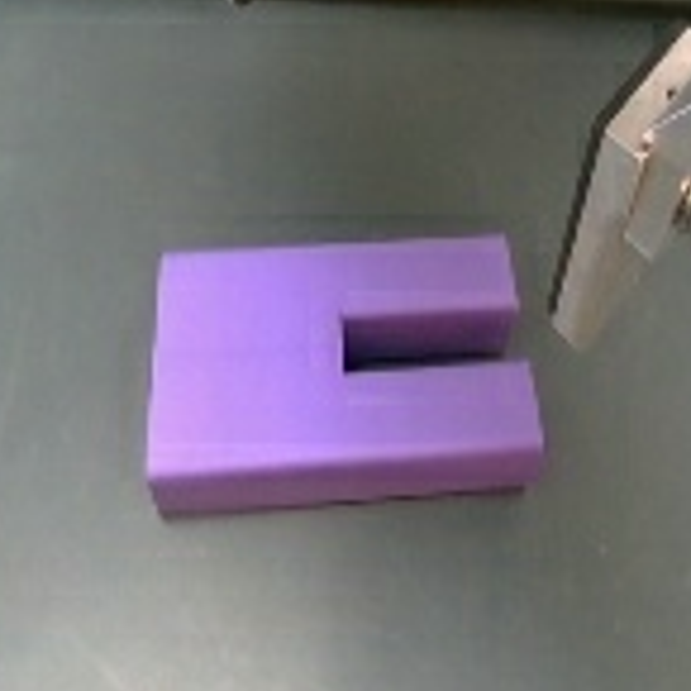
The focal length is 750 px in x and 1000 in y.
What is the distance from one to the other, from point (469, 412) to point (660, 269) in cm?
8.9

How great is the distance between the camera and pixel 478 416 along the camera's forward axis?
0.634 feet

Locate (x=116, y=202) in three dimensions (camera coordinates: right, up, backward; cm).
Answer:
(-7.5, 3.6, -24.5)

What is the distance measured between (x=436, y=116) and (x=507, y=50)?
0.041 metres

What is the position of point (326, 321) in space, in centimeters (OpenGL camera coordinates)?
(-0.5, 0.5, -20.4)

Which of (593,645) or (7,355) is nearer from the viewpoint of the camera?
(593,645)

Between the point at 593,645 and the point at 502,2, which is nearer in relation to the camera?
the point at 593,645

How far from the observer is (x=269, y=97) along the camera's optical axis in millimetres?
266

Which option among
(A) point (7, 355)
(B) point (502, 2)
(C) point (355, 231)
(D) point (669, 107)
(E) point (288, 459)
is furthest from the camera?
(B) point (502, 2)

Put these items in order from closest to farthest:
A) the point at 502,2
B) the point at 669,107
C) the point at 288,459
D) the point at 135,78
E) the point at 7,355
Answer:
the point at 669,107 < the point at 288,459 < the point at 7,355 < the point at 135,78 < the point at 502,2

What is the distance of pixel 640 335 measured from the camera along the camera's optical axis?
228mm

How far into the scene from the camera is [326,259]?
21.2 centimetres

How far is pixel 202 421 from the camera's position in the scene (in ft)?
0.630

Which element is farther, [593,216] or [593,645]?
[593,645]

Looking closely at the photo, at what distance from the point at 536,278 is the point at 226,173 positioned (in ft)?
0.349

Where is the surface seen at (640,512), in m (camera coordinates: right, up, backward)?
(0.081, -0.034, -0.205)

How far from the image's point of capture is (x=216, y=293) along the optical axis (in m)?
0.207

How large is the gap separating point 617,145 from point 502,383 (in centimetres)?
9.3

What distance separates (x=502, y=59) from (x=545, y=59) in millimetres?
17

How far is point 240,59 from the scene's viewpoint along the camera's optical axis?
273 mm

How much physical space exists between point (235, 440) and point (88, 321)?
0.218ft

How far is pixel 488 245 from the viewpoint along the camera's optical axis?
215mm

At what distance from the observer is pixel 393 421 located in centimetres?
19.3
